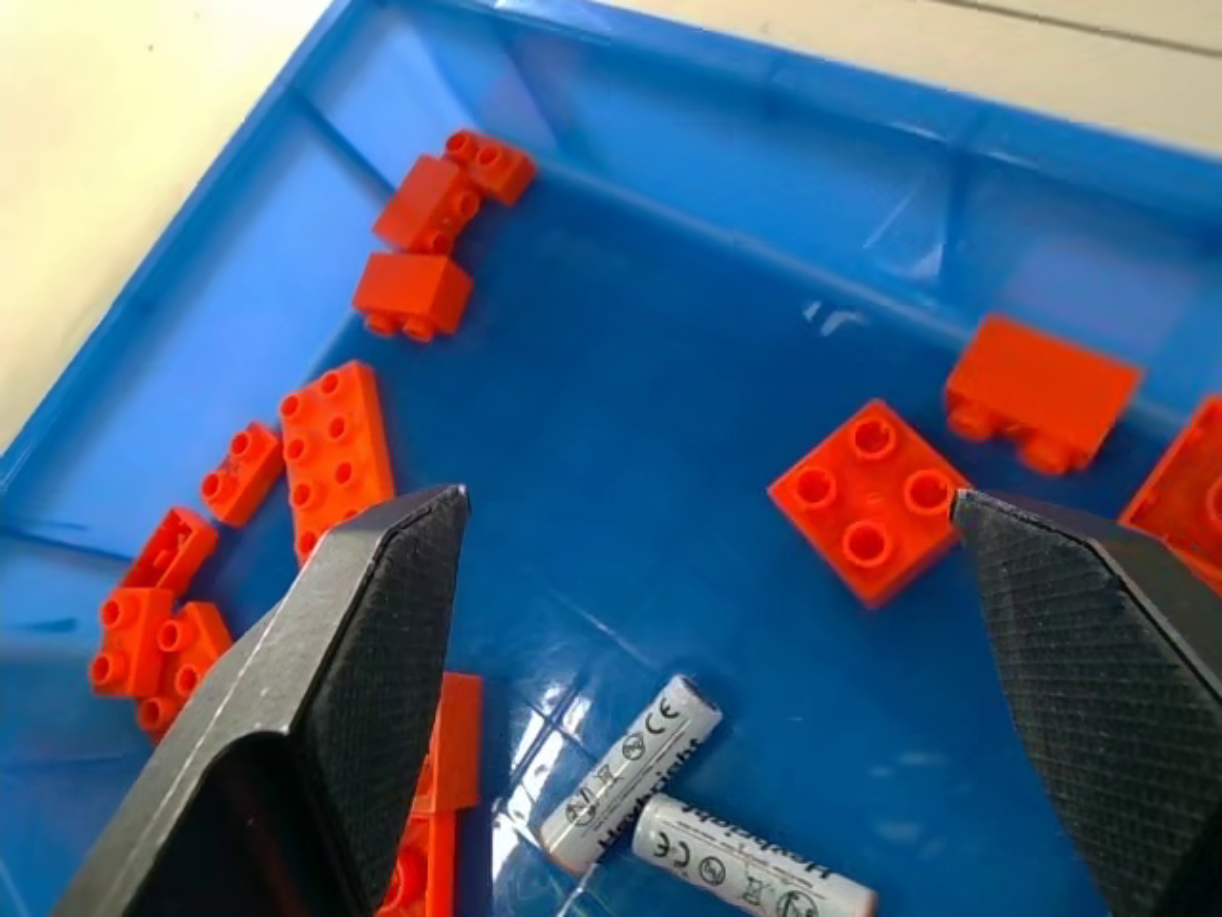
I need the width of the battery at (x=663, y=736). (in centimeters) Tell me briefly.
=> Something like 1.2 cm.
What's your best estimate of how long the battery at (x=663, y=736) is? (in centimeters) Tell me briefly.
=> Around 4.7 cm long.
